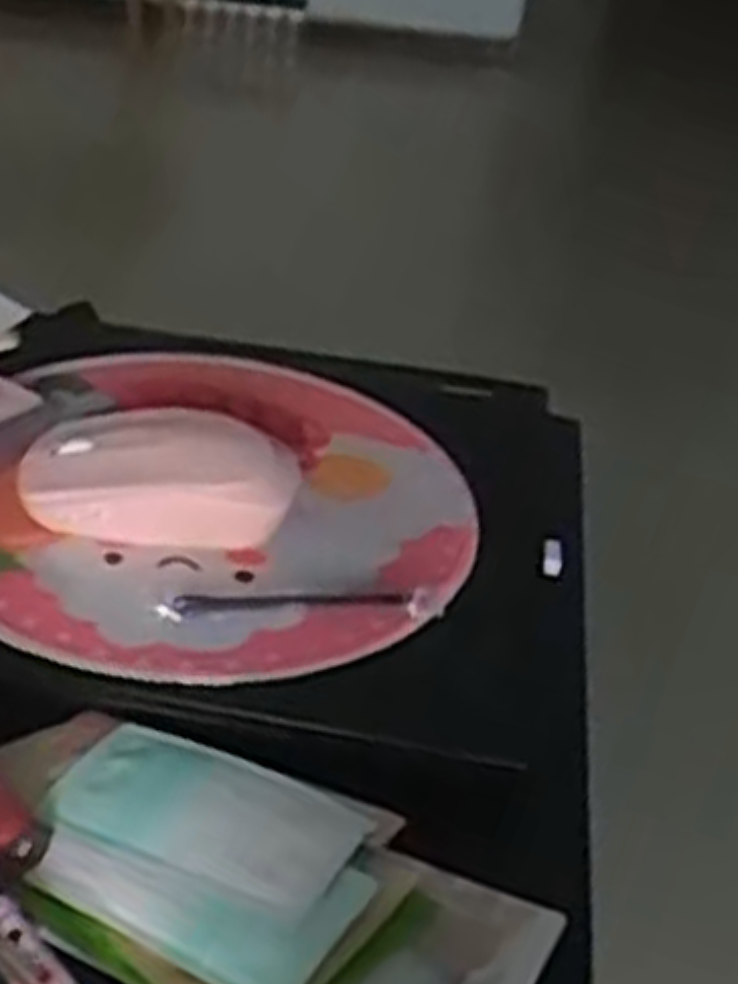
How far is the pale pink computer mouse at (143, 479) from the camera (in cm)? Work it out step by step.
Endpoints: (17, 473), (302, 482)
Actual size ~ 10.3 cm
Apparent size = sqrt((302 - 17)**2 + (482 - 473)**2) = 285 px
Focal length ~ 1420 px
Distance from the camera = focal length * actual size / apparent size = 1420 * 10.3 / 285 = 51.3 cm
